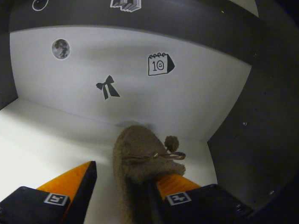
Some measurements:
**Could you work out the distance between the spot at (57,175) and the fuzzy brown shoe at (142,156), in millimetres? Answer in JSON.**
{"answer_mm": 137}

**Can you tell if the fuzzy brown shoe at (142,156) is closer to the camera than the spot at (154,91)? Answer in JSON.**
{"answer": true}

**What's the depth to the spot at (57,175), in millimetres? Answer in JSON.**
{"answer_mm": 143}

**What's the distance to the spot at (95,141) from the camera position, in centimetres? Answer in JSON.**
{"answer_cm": 22.4}

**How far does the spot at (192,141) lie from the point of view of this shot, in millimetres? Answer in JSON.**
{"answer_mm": 288}

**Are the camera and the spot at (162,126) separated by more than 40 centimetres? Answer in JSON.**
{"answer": false}

